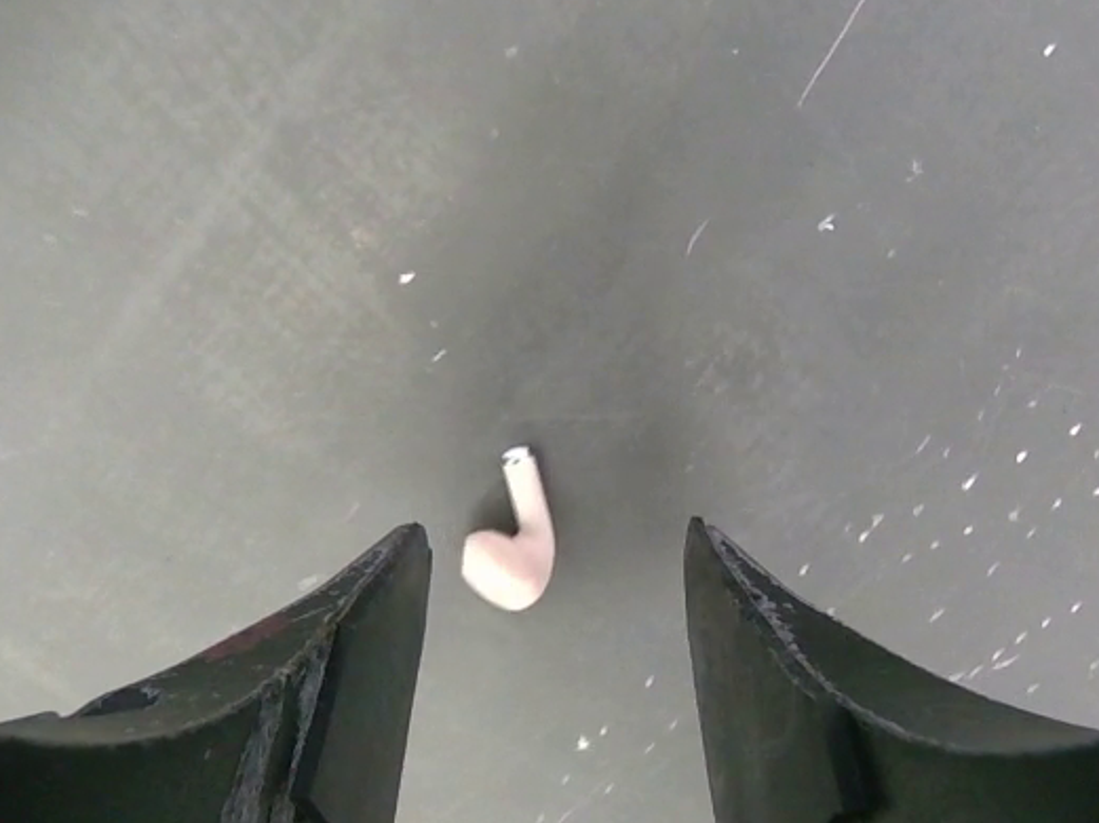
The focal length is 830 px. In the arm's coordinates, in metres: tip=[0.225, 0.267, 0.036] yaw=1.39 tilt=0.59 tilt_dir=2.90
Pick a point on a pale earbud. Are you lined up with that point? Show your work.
Pale earbud: at (505, 568)
Where the gripper would land: (554, 502)
Error right in the image ≈ -0.009 m
Error up in the image ≈ -0.012 m
Image right, in the arm's axes = (cos(yaw), sin(yaw)) = (cos(1.39), sin(1.39)) = (0.180, 0.984)
Image up, in the arm's axes = (-sin(yaw), cos(yaw)) = (-0.984, 0.180)
Move = error right × image right + error up × image up = -0.009 × (0.180, 0.984) + (-0.012) × (-0.984, 0.180) = (0.010, -0.011) m
New position = tip + move = (0.225, 0.267) + (0.010, -0.011) = (0.235, 0.256) m
Distance to move = √(0.010² + (-0.011)²) = 0.015 m
Lined up (within 0.02 m)? 0.015 < 0.02, so yes
